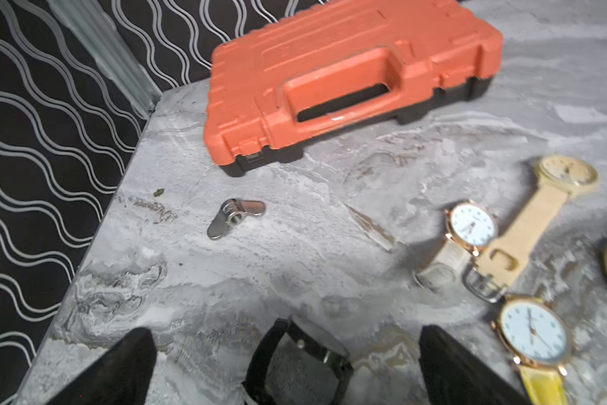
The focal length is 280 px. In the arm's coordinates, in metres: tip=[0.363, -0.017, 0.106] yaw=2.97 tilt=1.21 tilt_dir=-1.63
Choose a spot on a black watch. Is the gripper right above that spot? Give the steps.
Black watch: at (295, 385)
Where the gripper would land: (336, 388)
Offset right in the image ~ -0.026 m
Offset up in the image ~ 0.003 m
Image right, in the arm's axes = (cos(yaw), sin(yaw)) = (cos(2.97), sin(2.97)) = (-0.985, 0.171)
Image up, in the arm's axes = (-sin(yaw), cos(yaw)) = (-0.171, -0.985)
Move = offset right * image right + offset up * image up = -0.026 * (-0.985, 0.171) + 0.003 * (-0.171, -0.985) = (0.025, -0.007) m
New position = tip + move = (0.363, -0.017) + (0.025, -0.007) = (0.388, -0.024) m
Distance to move = sqrt(0.025**2 + (-0.007)**2) = 0.026 m
Lined up (within 0.02 m)? 0.026 >= 0.02, so no
